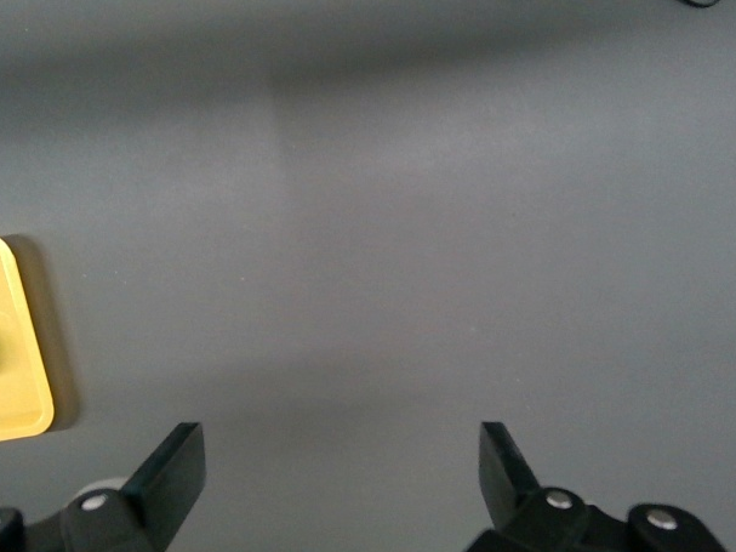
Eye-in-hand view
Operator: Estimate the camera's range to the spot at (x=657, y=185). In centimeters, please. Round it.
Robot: 54
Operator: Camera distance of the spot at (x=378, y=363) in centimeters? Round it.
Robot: 58
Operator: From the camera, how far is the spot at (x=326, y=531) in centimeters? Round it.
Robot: 62
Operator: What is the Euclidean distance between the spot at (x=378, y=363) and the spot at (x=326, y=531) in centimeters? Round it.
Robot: 24
